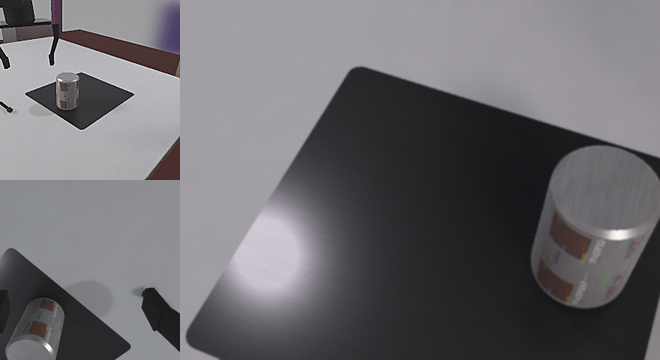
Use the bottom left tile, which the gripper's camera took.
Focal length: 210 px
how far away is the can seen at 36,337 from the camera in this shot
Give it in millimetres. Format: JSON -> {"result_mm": 285}
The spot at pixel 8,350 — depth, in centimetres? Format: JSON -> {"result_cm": 29.1}
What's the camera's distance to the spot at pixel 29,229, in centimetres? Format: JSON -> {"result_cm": 33.4}
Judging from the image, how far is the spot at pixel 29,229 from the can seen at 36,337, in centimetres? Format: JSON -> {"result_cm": 16.8}
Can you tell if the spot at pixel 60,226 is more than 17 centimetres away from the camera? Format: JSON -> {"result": true}
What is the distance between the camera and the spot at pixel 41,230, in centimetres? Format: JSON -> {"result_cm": 33.5}
